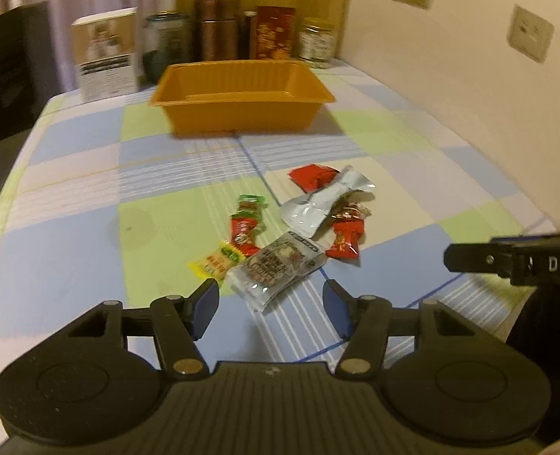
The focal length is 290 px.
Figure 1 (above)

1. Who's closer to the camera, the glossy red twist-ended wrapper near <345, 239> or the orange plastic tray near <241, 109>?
The glossy red twist-ended wrapper
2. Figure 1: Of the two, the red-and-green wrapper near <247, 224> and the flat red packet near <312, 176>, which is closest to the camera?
The red-and-green wrapper
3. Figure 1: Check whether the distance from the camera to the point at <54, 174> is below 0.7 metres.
Yes
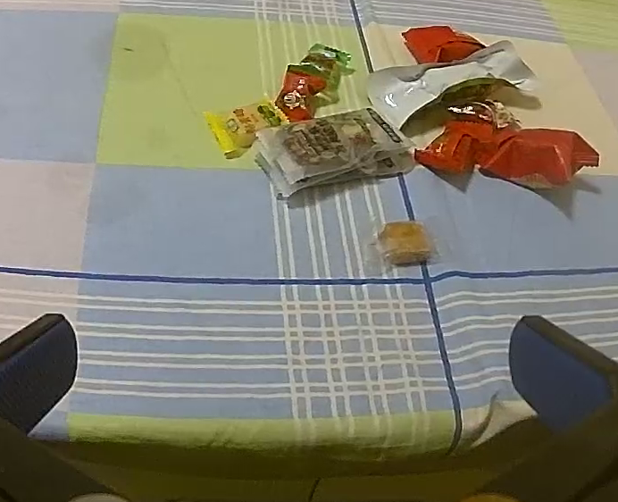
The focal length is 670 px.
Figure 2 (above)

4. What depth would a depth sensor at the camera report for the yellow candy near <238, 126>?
0.381 metres
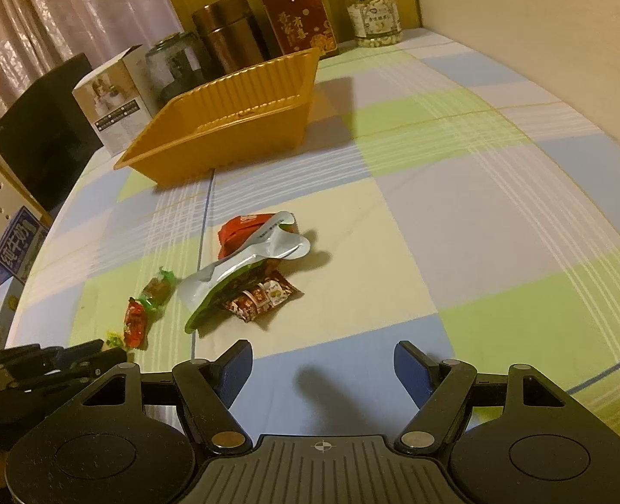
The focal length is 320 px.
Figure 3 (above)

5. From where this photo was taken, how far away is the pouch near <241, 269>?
0.227 metres
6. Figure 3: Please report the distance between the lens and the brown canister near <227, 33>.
0.488 metres
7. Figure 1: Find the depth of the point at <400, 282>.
0.262 metres
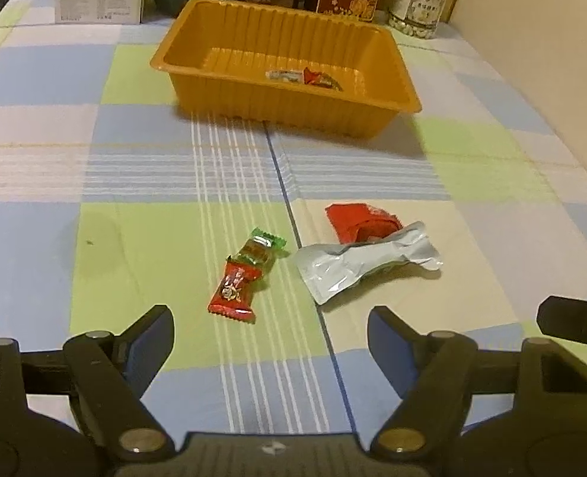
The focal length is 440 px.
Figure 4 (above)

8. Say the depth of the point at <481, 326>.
0.339 metres
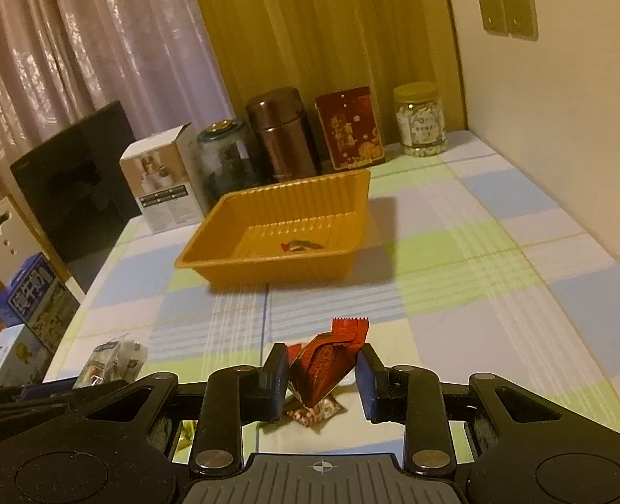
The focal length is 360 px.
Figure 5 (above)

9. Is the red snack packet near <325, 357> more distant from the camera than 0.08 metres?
Yes
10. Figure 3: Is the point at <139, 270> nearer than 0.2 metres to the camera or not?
No
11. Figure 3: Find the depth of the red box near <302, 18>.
0.492 metres
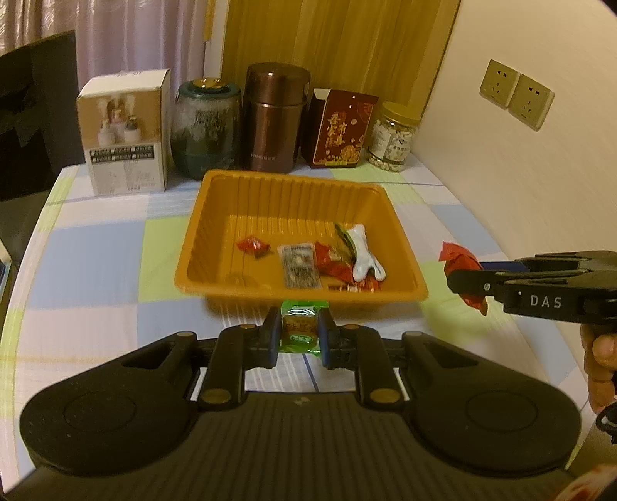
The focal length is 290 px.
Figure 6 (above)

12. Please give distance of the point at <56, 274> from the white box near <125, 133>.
0.226 metres
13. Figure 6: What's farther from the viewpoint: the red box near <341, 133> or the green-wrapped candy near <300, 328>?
The red box
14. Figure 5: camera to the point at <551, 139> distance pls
0.467 metres
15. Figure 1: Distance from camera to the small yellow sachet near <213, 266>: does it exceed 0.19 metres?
Yes
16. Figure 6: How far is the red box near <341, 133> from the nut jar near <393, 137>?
0.126 metres
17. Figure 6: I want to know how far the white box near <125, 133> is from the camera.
0.345 metres
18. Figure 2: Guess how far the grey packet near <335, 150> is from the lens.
0.367 metres
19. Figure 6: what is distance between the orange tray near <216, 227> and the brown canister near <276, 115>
0.218 metres
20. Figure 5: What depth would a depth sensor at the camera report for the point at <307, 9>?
0.635 metres
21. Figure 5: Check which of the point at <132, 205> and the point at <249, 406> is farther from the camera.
The point at <132, 205>
